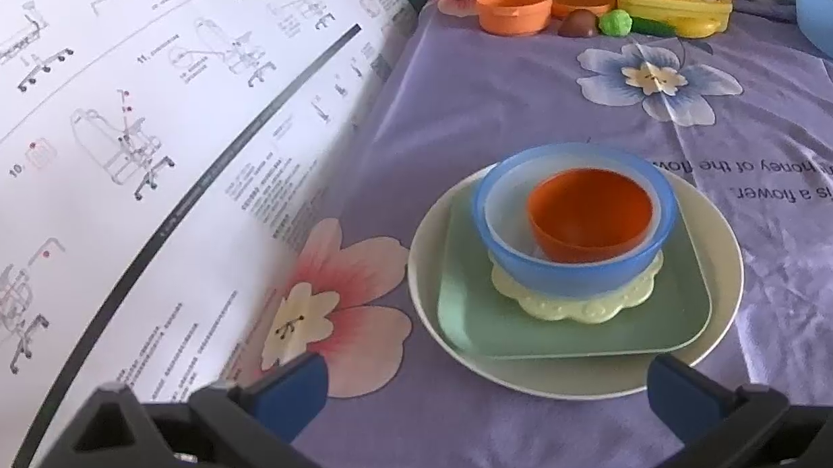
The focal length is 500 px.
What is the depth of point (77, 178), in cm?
23.9
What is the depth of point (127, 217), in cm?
26.1
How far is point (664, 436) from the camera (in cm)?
20.9
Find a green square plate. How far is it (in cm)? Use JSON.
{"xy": [482, 321], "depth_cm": 26.1}
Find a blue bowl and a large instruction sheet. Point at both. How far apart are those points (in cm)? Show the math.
Blue bowl: at (501, 221), depth ≈ 25.8 cm
Large instruction sheet: at (171, 29), depth ≈ 33.1 cm
Gap across the image ≈ 31.5 cm
Depth gap = 33.1 − 25.8 = 7.3 cm
Total distance = √(gap across the image² + depth gap²) = √(31.5² + 7.3²) = 32.3 cm
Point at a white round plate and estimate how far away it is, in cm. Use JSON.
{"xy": [583, 376], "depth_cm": 22.6}
